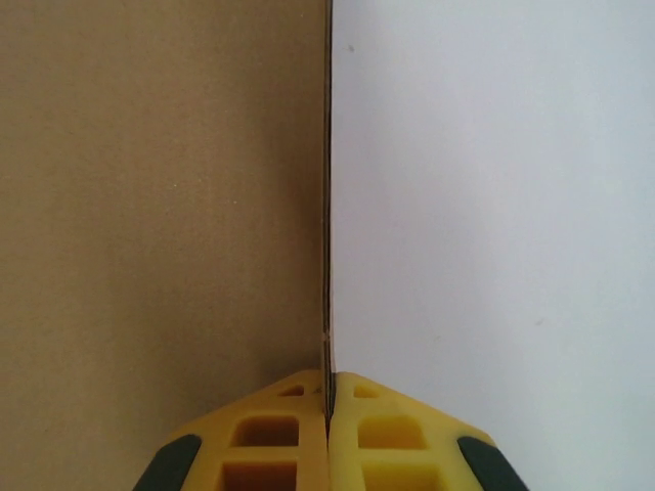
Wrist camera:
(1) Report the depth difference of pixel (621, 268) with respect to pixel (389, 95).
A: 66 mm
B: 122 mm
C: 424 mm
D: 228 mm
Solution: B
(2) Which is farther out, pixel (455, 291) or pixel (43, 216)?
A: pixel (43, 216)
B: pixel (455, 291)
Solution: B
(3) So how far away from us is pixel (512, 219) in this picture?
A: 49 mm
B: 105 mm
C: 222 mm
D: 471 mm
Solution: C
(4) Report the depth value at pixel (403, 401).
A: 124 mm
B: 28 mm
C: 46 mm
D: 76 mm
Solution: D
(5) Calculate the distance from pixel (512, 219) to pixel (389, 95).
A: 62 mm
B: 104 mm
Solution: B
